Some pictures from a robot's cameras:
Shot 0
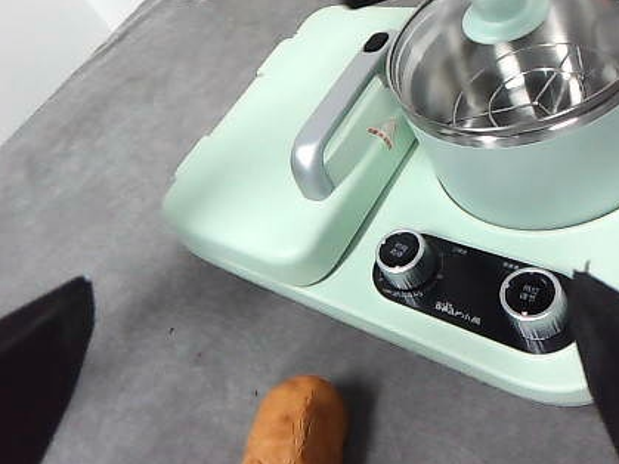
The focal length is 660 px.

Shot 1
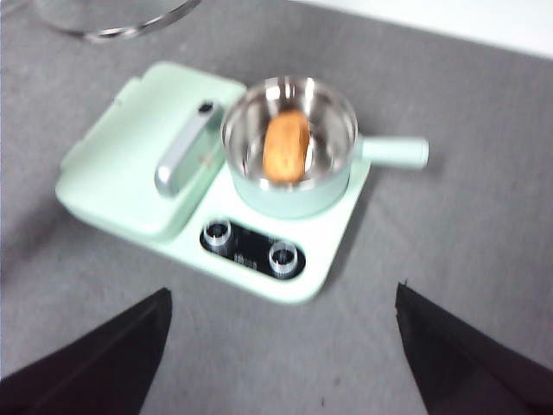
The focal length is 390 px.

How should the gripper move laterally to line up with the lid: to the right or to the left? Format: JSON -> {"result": "left"}
